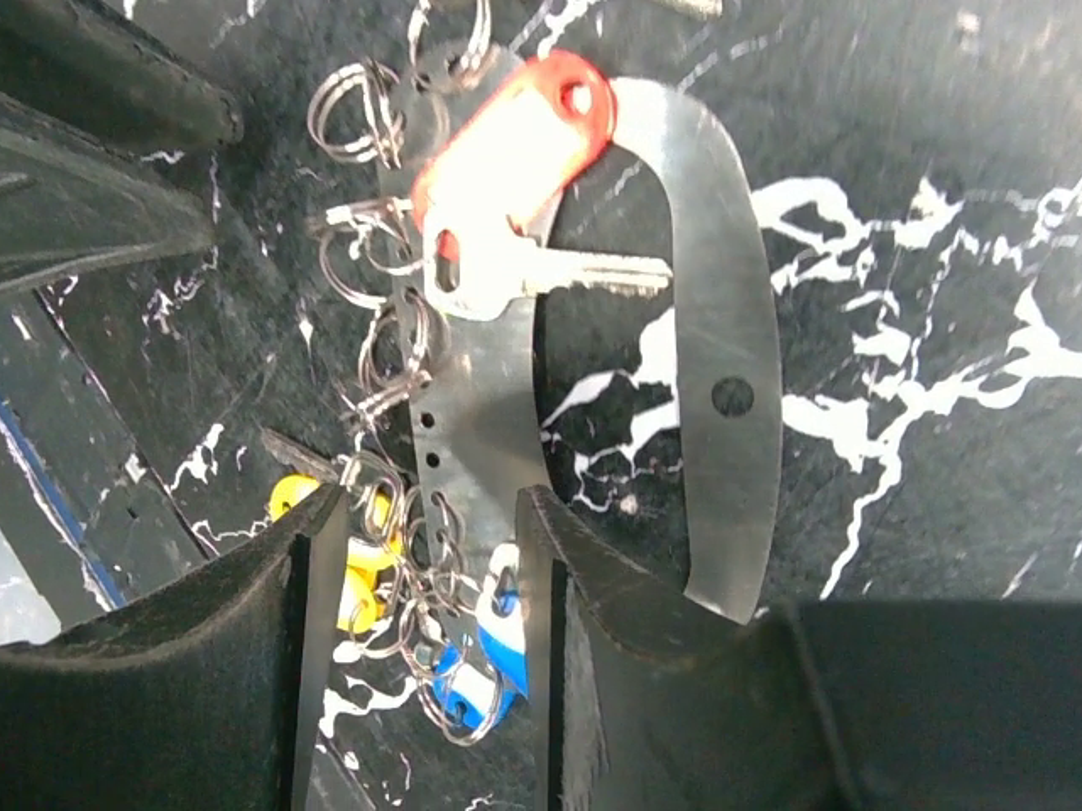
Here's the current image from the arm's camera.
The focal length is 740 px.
Question: Would a 10 mm gap between the fingers be too small for the red tag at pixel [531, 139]? (yes/no)
Answer: yes

Question: Ignoring horizontal offset, is the silver key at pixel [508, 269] down or up from the red tag in the frame?
Answer: down

